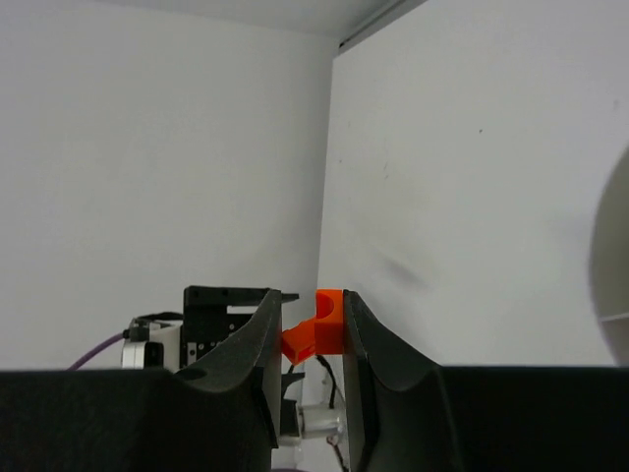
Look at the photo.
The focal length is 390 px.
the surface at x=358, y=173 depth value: 72.2cm
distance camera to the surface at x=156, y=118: 89.5cm
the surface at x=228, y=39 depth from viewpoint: 89.1cm
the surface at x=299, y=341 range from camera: 12.8cm
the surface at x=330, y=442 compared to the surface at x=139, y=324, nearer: the surface at x=139, y=324
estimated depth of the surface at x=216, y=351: 8.8cm
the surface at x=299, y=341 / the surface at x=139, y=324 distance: 39.4cm
